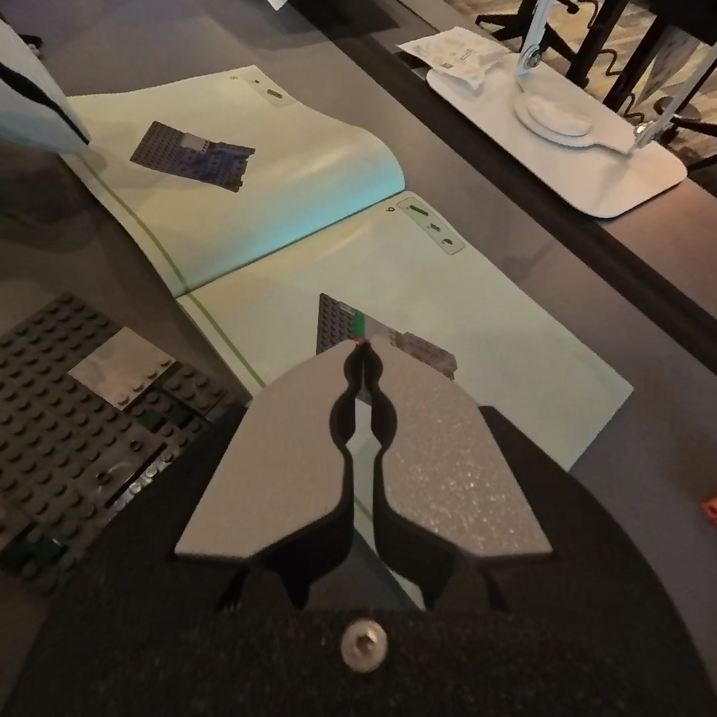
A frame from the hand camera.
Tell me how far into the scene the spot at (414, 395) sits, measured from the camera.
99 mm
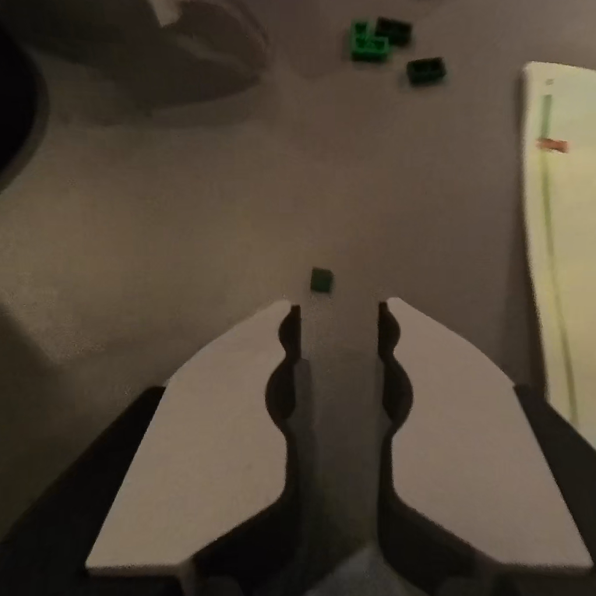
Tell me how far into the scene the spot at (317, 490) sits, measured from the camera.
162 mm
